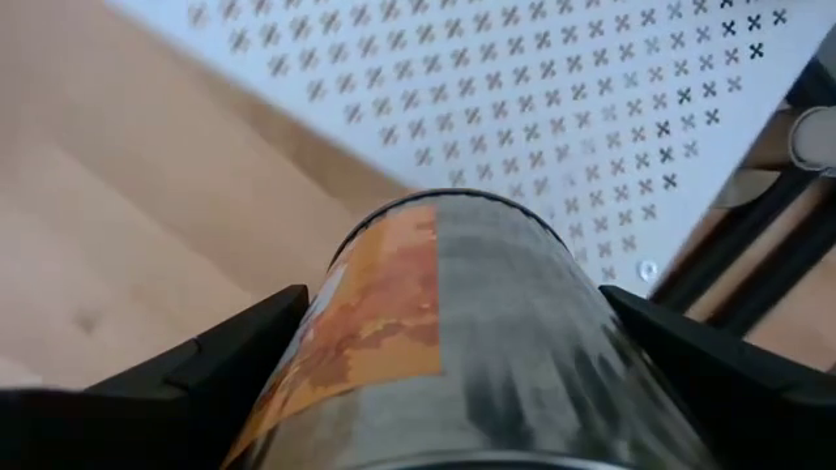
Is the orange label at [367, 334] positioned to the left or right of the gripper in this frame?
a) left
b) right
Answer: a
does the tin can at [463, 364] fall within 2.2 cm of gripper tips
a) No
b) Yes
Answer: a
